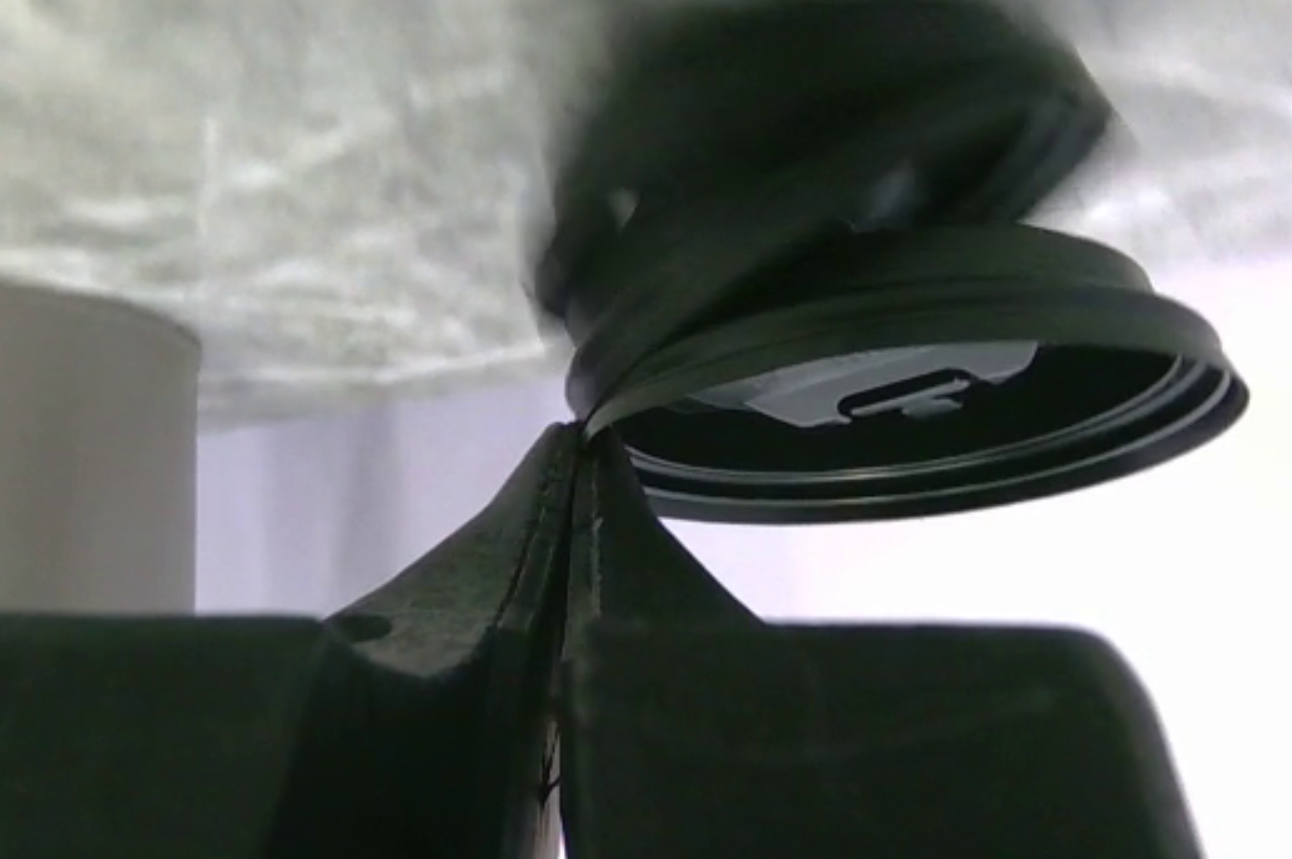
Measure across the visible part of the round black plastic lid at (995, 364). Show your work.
True size ≈ 8.7 cm
Endpoints: (591, 415), (1216, 337)
Apparent size = √((1216 − 591)² + (415 − 337)²) = 630 px
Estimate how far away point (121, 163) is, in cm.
15.3
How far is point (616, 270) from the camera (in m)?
0.15
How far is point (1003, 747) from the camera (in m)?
0.03
